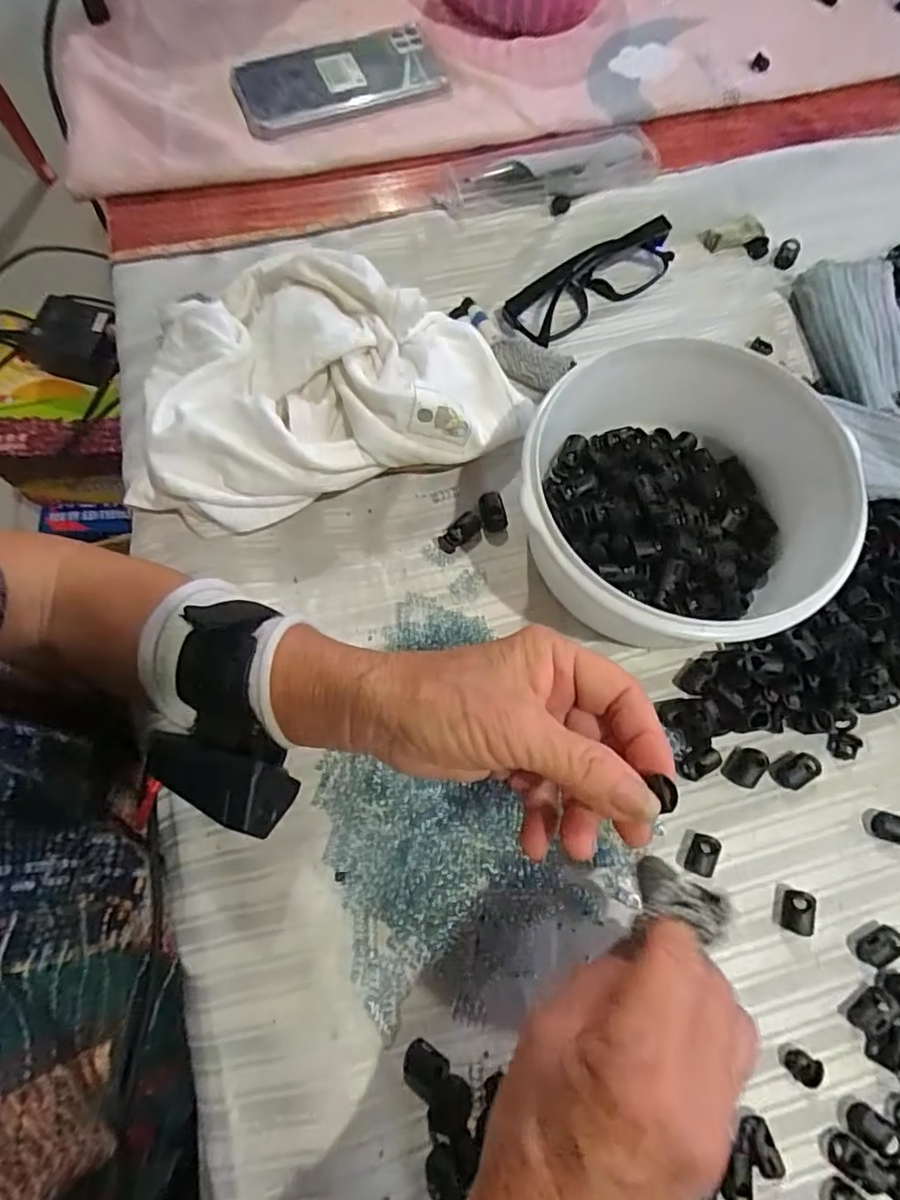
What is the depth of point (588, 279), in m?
0.39
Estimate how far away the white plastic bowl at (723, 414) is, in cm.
31.9
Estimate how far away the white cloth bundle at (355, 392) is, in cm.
35.3
